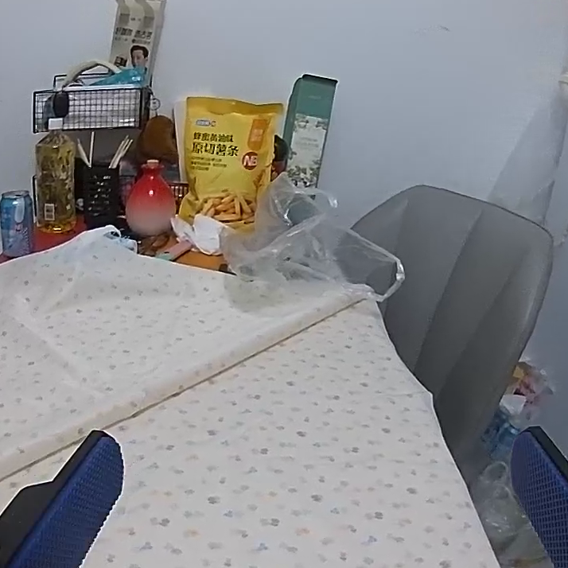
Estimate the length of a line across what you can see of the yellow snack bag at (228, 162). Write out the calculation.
True span ~ 17.8 cm
Opposite edges: (183, 158), (270, 166)
Apparent span = sqrt((270 - 183)**2 + (166 - 158)**2) = 87 px
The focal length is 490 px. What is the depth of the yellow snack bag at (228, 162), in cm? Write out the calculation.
Distance from the camera = focal length * true span / apparent span = 490 * 17.8 / 87 = 100.3 cm
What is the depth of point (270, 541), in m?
0.349
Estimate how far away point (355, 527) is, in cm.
37.2
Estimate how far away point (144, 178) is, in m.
0.899
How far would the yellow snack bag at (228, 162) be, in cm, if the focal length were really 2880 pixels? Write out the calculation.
Distance from the camera = focal length * true span / apparent span = 2880 * 17.8 / 87 = 589.2 cm
